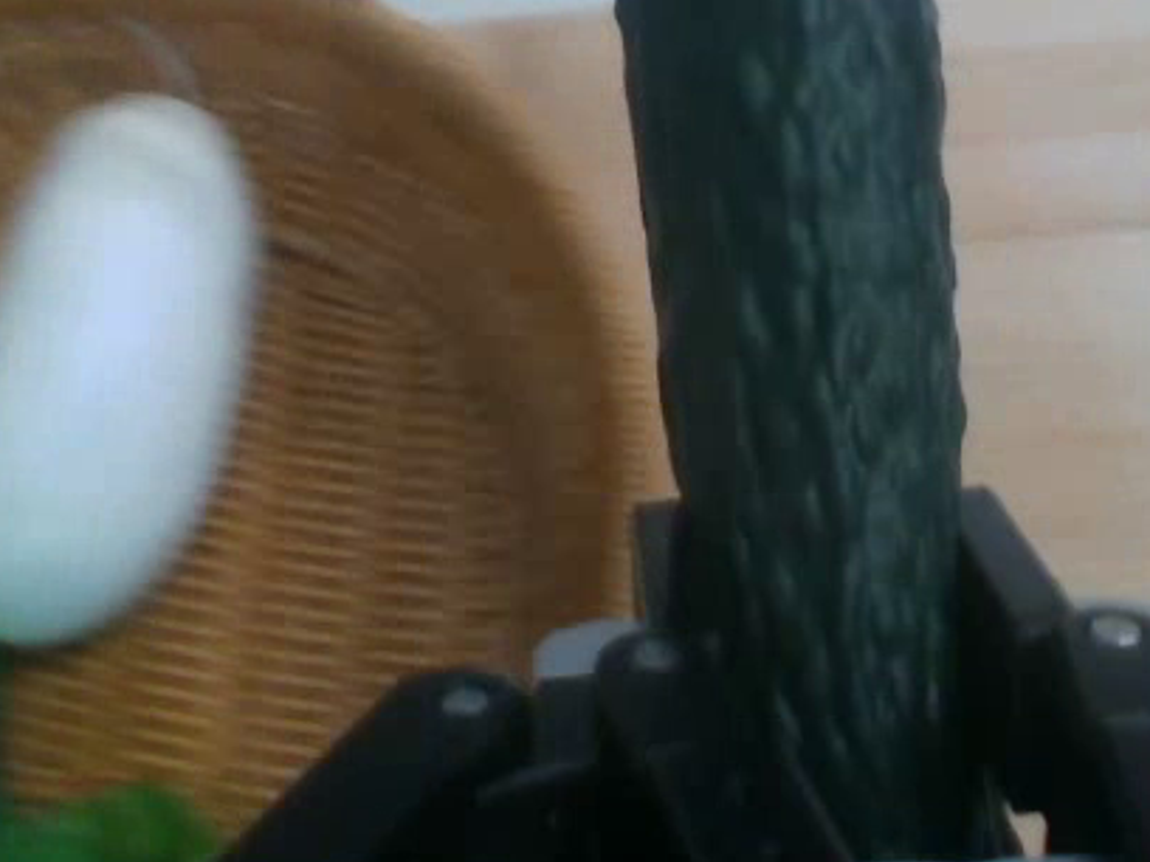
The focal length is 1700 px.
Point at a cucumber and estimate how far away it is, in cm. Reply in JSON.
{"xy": [782, 198], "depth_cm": 14.9}
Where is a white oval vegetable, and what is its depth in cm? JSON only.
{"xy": [88, 373], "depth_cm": 36.6}
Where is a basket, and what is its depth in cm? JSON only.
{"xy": [401, 426], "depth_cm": 40.6}
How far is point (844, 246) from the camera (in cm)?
14.9
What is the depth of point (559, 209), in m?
0.34
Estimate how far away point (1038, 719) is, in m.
0.14
